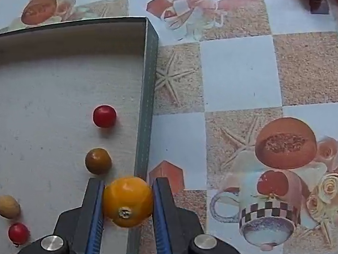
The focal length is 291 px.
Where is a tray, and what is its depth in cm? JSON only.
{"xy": [39, 95], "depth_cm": 29.6}
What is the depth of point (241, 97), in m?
0.227
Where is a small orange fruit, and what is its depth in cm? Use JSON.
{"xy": [127, 201], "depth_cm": 10.3}
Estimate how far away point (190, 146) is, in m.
0.236
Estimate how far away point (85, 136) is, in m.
0.268
